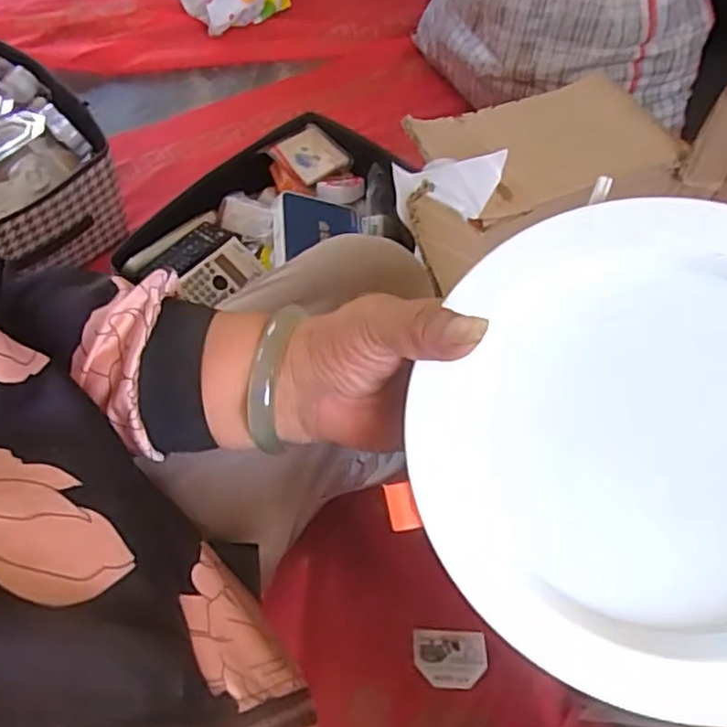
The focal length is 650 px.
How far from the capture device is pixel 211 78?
50.62 inches

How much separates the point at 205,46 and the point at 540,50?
72.6 cm

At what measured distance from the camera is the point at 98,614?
0.745 feet

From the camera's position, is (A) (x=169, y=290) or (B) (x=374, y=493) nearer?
(A) (x=169, y=290)

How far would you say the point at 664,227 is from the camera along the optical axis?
260 millimetres

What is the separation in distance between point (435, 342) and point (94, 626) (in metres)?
0.154

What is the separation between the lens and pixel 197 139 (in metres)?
1.179

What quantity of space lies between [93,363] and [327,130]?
73.9 centimetres

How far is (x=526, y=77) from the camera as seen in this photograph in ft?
3.463

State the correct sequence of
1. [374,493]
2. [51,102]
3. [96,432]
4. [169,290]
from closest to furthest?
[96,432] < [169,290] < [374,493] < [51,102]

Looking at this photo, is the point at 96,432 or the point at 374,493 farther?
the point at 374,493

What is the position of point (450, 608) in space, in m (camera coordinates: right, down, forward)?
(0.093, 0.274, 0.830)

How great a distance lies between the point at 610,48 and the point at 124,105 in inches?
35.50

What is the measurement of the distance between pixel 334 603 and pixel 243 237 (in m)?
0.467

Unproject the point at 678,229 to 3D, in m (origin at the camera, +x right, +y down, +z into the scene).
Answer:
(0.119, -0.054, 0.259)

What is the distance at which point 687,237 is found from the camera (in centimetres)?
25.9

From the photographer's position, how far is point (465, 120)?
72.6cm

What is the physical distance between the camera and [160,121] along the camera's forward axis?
1.226 meters

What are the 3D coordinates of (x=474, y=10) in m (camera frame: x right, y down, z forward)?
(0.189, -0.611, 1.065)

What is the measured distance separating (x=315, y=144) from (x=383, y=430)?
2.420ft

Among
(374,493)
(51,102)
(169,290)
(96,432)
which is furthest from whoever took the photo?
(51,102)

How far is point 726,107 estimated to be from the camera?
2.087 ft
